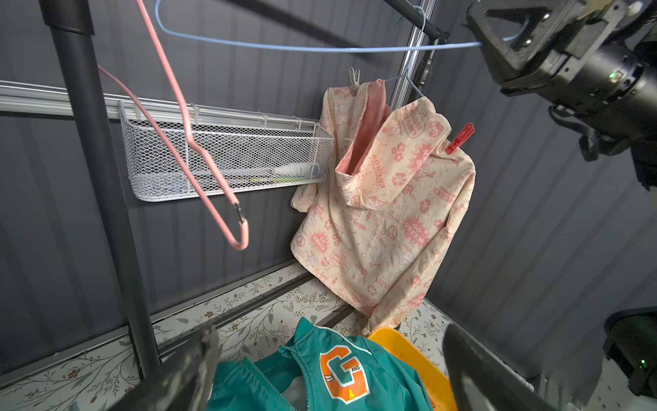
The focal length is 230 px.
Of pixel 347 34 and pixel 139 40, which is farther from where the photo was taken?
pixel 347 34

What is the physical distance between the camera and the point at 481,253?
0.73 m

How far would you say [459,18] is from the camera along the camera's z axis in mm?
685

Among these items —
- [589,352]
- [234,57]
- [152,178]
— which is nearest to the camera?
[152,178]

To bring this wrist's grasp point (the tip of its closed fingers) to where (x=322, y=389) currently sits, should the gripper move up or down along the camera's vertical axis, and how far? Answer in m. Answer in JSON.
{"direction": "down", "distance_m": 0.200}

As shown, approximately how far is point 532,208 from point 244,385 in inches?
30.47

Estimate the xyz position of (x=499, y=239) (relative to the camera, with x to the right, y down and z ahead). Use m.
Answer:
(0.512, 0.095, 0.690)

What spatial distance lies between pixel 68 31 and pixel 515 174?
0.86m

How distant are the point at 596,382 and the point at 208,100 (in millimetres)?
1125

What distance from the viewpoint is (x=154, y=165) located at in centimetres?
33.3

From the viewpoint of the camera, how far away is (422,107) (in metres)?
0.43

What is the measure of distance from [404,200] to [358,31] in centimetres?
44.4

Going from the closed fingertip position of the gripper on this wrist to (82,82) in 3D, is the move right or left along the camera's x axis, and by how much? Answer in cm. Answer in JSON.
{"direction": "left", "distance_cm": 19.6}

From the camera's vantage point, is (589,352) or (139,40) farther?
(589,352)

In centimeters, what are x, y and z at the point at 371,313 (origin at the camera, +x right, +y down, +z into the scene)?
(11.9, 28.2, 64.1)

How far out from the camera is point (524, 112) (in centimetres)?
60.8

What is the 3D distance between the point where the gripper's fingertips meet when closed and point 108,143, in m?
0.25

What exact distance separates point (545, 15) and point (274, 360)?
0.57 m

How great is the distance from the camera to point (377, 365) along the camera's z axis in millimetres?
409

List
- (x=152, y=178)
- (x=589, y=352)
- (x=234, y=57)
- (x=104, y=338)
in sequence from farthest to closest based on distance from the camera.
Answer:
(x=589, y=352) > (x=104, y=338) > (x=234, y=57) > (x=152, y=178)

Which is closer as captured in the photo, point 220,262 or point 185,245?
point 185,245

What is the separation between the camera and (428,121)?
42.1cm

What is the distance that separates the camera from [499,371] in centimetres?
6.8

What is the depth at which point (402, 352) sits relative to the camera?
1.934ft

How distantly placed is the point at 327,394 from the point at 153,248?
1.507ft

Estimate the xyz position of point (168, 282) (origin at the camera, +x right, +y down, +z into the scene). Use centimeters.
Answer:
(-39.9, 17.9, 57.4)

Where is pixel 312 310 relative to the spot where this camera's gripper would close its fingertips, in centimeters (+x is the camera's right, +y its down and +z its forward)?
(-4.8, 23.9, 58.3)
